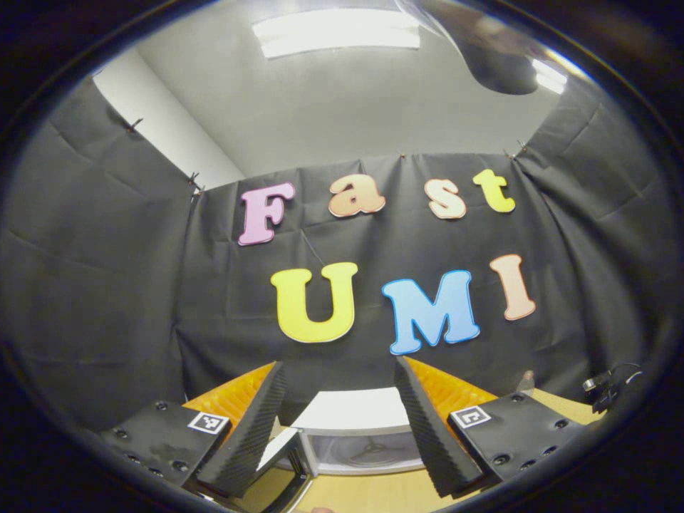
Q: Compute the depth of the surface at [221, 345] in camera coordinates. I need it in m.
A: 0.768 meters.
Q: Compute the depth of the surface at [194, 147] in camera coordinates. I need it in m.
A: 1.568 meters.
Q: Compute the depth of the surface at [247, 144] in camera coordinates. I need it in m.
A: 2.055 meters.
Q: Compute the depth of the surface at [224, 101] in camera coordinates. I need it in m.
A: 1.420 meters.
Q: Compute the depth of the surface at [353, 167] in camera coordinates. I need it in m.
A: 1.073 meters.
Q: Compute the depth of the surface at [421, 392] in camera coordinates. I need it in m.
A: 0.096 meters.
